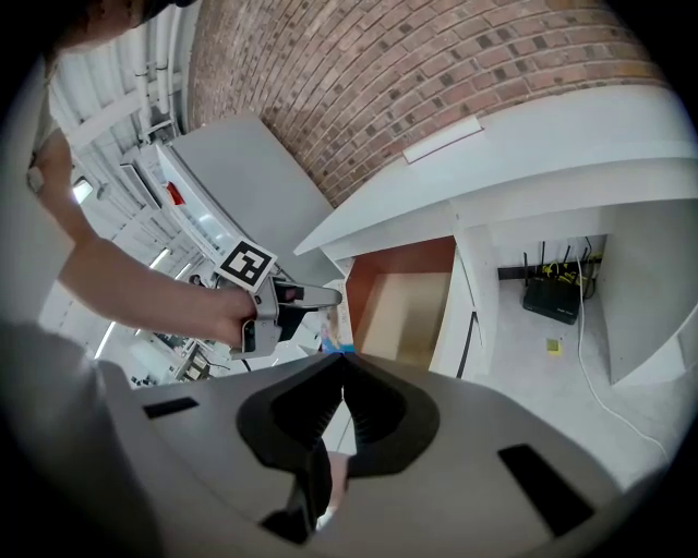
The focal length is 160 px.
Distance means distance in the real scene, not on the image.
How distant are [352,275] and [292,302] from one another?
0.876ft

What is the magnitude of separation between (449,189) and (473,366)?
0.46 meters

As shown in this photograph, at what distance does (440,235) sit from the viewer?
0.22 m

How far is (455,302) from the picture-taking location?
0.22 m

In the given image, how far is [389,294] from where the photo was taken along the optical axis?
1.456 ft

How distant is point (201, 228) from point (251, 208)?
52.2 cm

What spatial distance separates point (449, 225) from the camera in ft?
0.65

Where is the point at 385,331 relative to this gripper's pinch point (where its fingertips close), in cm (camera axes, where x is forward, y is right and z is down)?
(28.6, 10.3, 8.7)

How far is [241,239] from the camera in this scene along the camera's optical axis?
194 mm

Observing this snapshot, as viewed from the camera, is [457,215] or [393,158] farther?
[393,158]

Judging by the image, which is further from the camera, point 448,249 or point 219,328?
point 448,249

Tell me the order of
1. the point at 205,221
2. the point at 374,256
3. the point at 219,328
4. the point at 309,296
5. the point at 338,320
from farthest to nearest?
the point at 205,221 > the point at 374,256 > the point at 338,320 > the point at 309,296 > the point at 219,328

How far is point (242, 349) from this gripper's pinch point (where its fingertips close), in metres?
0.15

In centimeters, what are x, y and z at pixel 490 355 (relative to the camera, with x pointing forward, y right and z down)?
(47.8, 54.9, 30.7)

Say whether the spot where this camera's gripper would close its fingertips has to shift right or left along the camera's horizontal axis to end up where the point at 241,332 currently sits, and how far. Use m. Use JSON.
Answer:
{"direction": "left", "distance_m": 0.127}

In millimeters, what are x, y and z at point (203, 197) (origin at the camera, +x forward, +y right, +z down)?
(519, -598, -326)

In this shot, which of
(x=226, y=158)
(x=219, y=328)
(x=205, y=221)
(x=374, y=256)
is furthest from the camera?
(x=205, y=221)

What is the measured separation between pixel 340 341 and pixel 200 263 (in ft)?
21.40

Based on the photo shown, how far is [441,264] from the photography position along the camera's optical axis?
1.095ft

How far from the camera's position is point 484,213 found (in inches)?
6.41

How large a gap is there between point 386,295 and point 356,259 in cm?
13.4

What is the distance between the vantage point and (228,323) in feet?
0.56

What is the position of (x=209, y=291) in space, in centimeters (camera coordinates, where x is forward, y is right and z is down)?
(16.7, -16.8, 1.9)

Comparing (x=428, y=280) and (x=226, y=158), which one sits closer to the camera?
(x=428, y=280)

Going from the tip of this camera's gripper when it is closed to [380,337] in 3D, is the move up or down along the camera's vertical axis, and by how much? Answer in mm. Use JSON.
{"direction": "down", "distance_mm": 102}

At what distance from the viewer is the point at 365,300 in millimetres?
497

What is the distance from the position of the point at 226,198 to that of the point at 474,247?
0.87 meters
